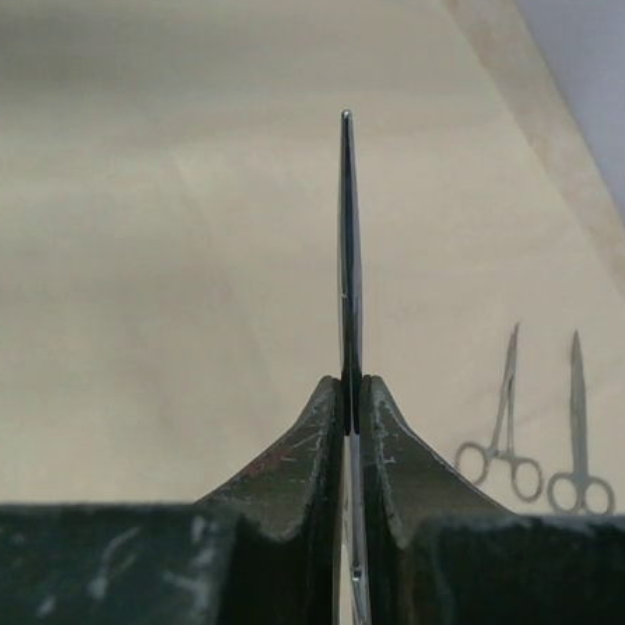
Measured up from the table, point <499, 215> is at 0.0cm.
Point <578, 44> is 3.6cm above the table.
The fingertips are 22.0cm off the table.
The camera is 35.7cm above the table.
